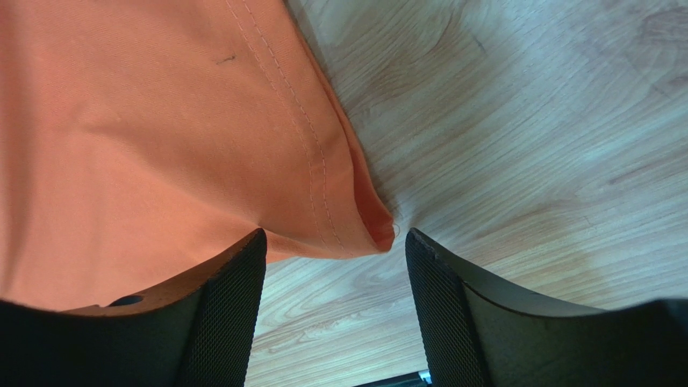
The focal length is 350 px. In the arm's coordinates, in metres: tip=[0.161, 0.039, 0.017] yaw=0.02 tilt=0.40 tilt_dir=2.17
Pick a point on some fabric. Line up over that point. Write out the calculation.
Fabric: pixel (180, 144)
Going straight down, the gripper lands at: (338, 232)
Error right in the image ≈ -0.073 m
Error up in the image ≈ 0.032 m
Image right, in the arm's axes = (cos(yaw), sin(yaw)) = (cos(0.02), sin(0.02)) = (1.000, 0.020)
Image up, in the arm's axes = (-sin(yaw), cos(yaw)) = (-0.020, 1.000)
Move = error right × image right + error up × image up = -0.073 × (1.000, 0.020) + 0.032 × (-0.020, 1.000) = (-0.074, 0.031) m
Target = tip + move = (0.161, 0.039) + (-0.074, 0.031) = (0.087, 0.070) m
Distance to move = √((-0.074)² + 0.031²) = 0.080 m
Already lined up (within 0.02 m)? 0.080 ≥ 0.02, so no
